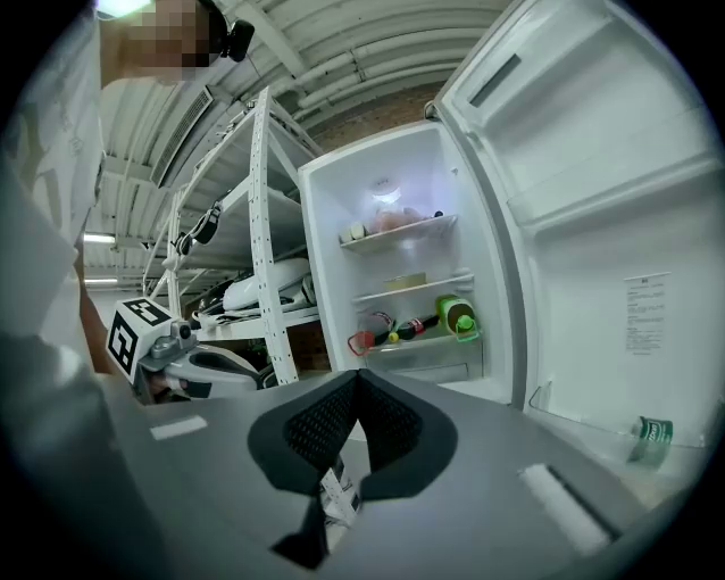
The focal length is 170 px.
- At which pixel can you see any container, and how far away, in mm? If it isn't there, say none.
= (405,281), 569 millimeters
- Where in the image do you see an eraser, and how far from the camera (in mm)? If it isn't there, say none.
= none
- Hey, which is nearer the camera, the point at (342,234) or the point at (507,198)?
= point at (507,198)
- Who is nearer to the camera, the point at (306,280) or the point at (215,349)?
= point at (215,349)
